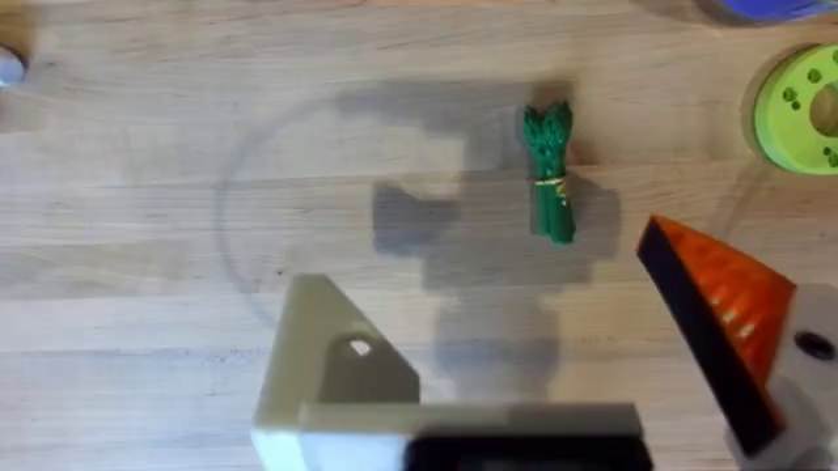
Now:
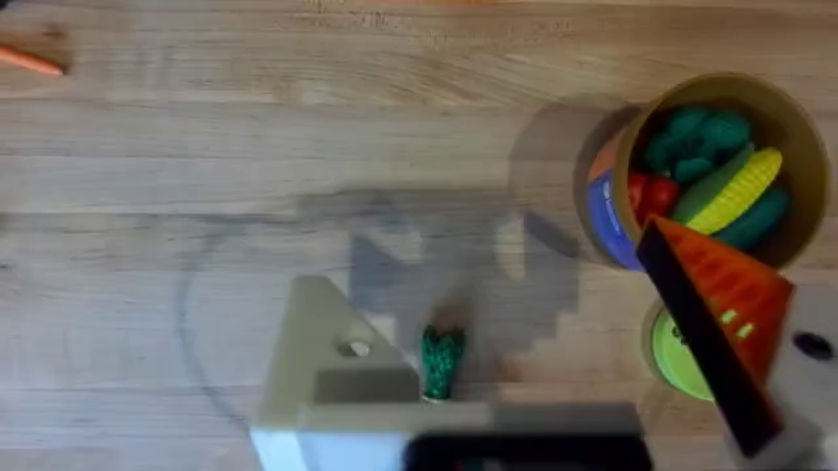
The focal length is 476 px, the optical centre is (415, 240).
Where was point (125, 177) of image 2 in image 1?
out of view
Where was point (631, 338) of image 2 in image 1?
[728, 111]
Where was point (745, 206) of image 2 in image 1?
out of view
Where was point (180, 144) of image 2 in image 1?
out of view
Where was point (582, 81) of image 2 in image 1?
out of view
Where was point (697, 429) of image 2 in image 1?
[795, 206]
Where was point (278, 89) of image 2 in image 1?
out of view
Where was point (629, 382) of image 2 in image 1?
[721, 159]
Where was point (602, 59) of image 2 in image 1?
out of view
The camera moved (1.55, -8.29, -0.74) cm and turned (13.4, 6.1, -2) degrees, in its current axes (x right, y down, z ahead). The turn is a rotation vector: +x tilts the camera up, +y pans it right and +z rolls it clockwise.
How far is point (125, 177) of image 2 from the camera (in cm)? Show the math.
Same point in image 1: out of view, so can't triangulate
Depth ≈ 40.6 cm
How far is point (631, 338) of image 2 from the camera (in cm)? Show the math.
Same point in image 1: (728, 111)
Lens distortion: small
Corrected for the turn = (728, 111) rotated by (-13.4, -6.1, 2) degrees = (654, 239)
Disparity in y = 239 - 338 = -99 px
Pixels from centre = 239 - 240 = -1 px
Depth = (focal length * move down - pixels from centre * move ahead) / disparity = (476 * (-8.29) - (-1) * (-0.74)) / (-99) = (-3946.04 - 0.74) / (-99) = -3946.78 / (-99) = 39.9 cm
